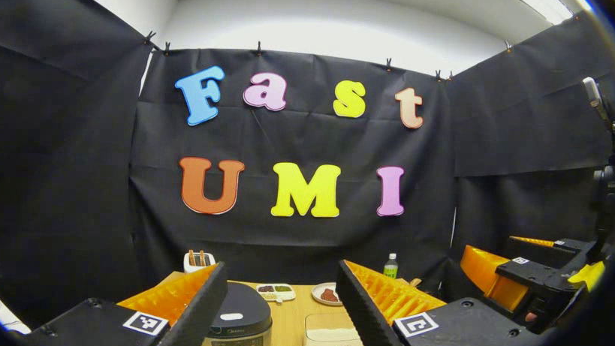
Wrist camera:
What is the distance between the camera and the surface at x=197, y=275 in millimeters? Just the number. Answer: 116
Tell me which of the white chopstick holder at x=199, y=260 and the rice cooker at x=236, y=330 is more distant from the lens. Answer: white chopstick holder
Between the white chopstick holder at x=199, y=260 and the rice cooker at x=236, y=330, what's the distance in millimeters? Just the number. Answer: 510
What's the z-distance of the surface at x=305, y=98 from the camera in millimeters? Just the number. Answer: 1198
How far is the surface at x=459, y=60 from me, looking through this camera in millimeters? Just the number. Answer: 1577
